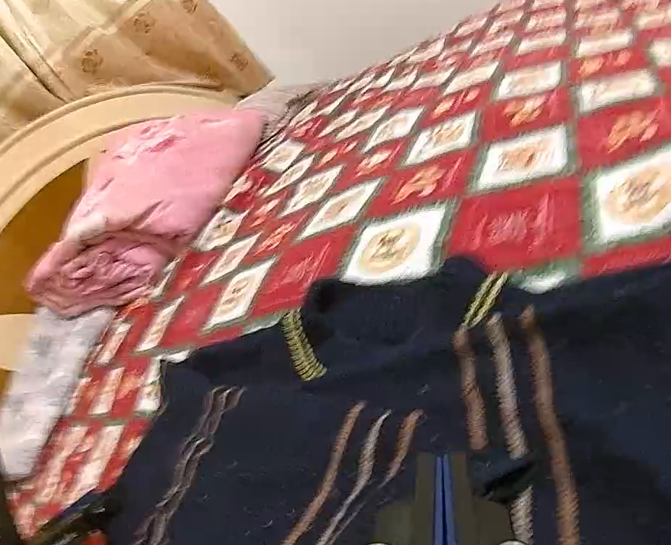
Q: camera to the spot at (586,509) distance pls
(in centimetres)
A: 11.8 centimetres.
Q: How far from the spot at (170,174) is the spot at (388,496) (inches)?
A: 33.0 inches.
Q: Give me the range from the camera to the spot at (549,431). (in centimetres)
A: 15.1 centimetres.
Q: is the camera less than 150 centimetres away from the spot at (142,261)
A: Yes.
